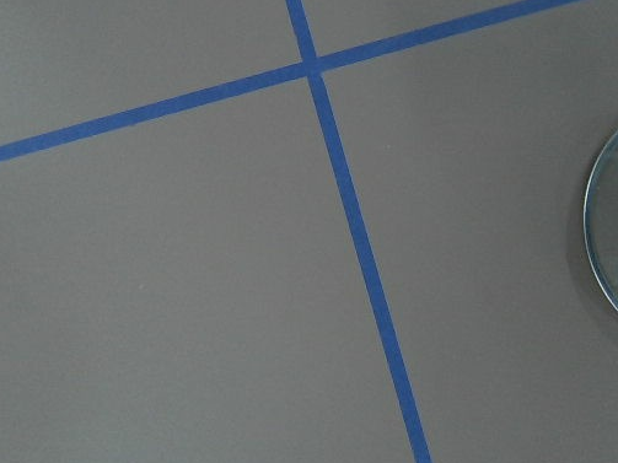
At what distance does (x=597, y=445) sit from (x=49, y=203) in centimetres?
38.8

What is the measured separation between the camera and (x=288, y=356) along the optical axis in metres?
0.371

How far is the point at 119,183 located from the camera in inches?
14.40

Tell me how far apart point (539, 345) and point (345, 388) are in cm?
12.8

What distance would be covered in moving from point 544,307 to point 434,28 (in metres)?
0.195

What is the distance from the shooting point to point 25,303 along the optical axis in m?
0.365

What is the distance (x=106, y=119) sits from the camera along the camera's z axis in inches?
14.37

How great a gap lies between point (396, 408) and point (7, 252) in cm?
27.2

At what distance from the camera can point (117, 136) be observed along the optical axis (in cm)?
36.5

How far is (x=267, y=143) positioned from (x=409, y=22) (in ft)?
0.399

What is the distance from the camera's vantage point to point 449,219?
0.374 metres

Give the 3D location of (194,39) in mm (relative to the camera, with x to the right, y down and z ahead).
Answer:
(-75, -125, 366)

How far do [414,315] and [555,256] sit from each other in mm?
99

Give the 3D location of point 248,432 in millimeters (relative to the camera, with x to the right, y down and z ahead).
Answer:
(-39, 130, 371)

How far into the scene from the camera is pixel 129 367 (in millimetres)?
368

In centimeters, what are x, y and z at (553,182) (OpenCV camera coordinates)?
(15.8, -3.2, 37.6)

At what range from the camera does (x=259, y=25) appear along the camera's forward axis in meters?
0.368

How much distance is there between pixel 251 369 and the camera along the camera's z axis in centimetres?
37.1
